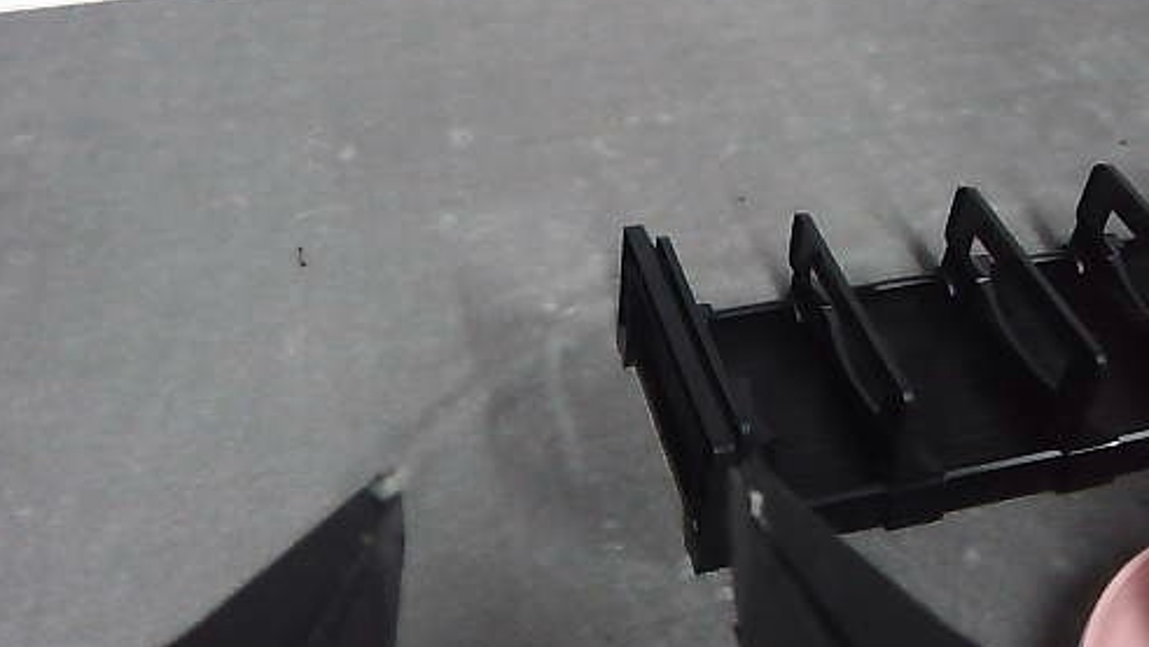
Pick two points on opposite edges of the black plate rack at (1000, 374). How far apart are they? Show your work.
Physical size ≈ 12.8 cm
Edges: (950, 206), (992, 499)
Apparent size = √((992 − 950)² + (499 − 206)²) = 296 px
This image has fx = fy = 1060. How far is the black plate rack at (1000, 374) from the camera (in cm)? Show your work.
Distance = focal length × physical size ÷ apparent size = 1060 × 12.8 ÷ 296 = 45.8 cm
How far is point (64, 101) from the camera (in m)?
0.650
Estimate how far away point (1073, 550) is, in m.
0.424
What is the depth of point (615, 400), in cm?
48.0
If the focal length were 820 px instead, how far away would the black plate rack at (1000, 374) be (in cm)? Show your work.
Distance = focal length × physical size ÷ apparent size = 820 × 12.8 ÷ 296 = 35.5 cm
